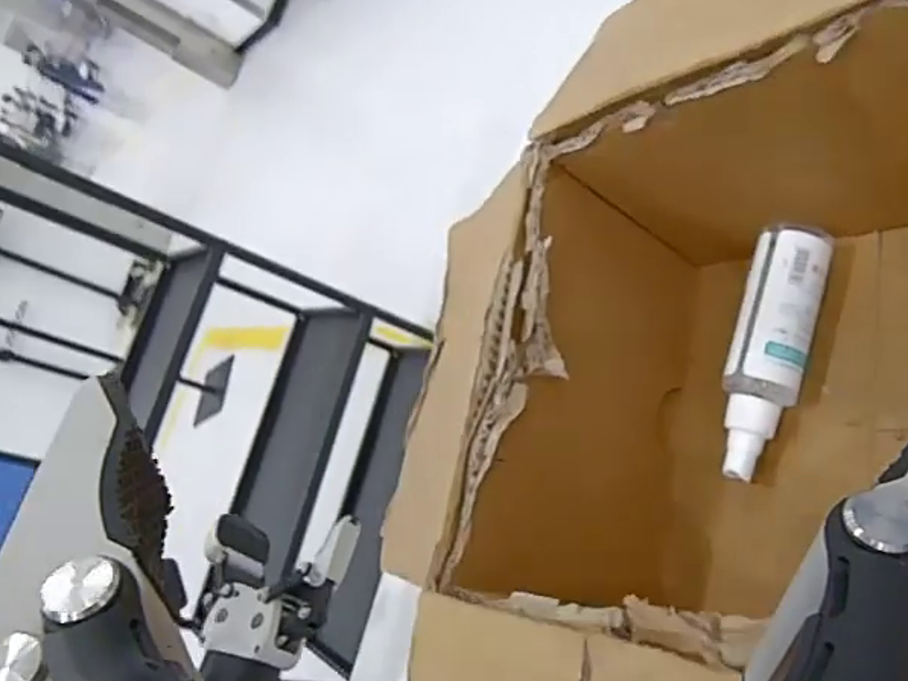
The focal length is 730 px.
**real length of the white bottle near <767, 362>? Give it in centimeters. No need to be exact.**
14 centimeters

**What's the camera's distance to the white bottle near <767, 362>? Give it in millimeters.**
375 millimeters

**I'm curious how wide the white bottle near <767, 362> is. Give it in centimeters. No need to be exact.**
4 centimeters

